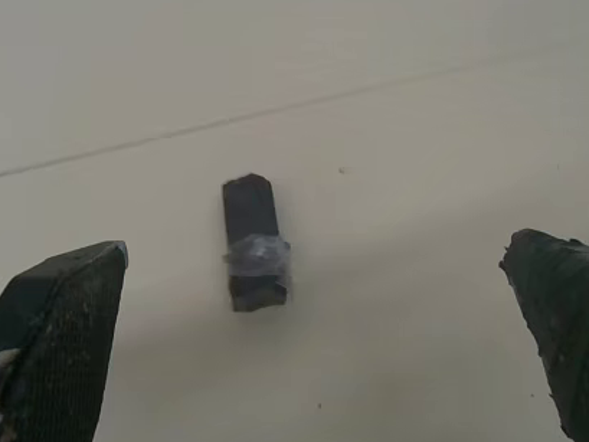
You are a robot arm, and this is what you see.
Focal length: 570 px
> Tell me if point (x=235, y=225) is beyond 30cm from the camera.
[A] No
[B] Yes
A
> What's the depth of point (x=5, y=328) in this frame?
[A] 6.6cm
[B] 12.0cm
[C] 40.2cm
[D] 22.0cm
A
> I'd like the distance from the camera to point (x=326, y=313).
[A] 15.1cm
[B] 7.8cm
A
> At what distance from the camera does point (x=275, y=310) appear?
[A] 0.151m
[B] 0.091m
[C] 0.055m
A
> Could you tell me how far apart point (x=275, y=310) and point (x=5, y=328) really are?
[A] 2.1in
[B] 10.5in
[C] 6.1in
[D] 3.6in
D
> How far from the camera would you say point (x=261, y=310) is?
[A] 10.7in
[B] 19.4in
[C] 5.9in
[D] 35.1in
C
